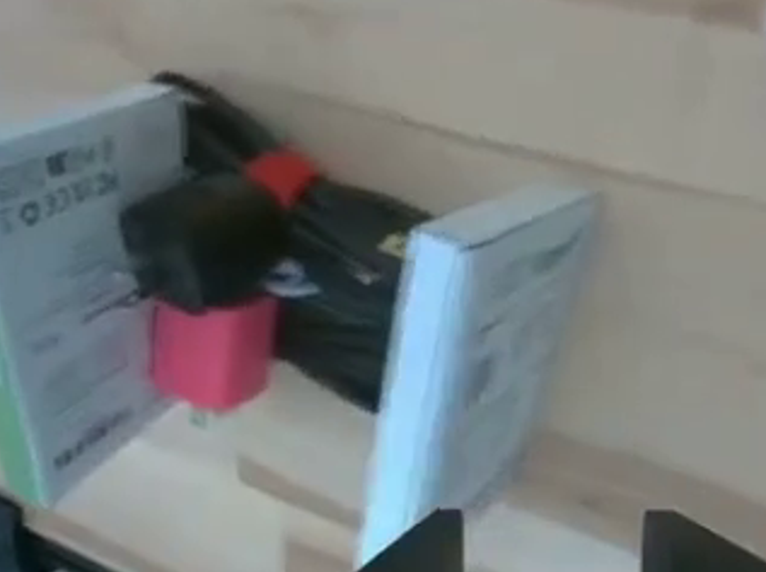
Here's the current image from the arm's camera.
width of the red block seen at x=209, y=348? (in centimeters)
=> Best guess: 4.2 centimeters.
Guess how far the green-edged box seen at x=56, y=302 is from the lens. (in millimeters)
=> It's about 228 millimeters away.
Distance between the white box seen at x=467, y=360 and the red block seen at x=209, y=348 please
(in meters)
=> The distance is about 0.110 meters.
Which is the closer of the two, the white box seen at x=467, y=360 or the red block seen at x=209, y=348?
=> I'd say the white box.
